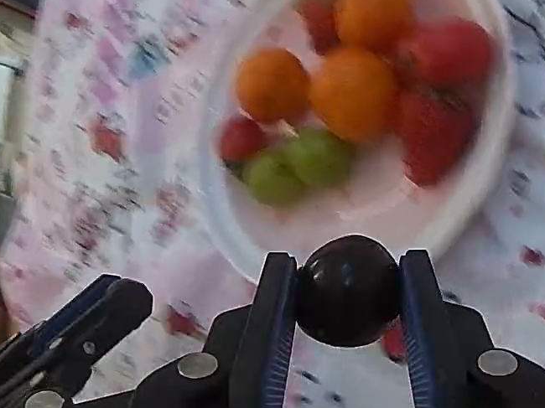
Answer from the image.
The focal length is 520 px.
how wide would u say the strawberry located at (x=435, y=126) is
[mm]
31mm
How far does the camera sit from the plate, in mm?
254mm
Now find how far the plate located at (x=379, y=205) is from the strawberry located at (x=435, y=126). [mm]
58mm
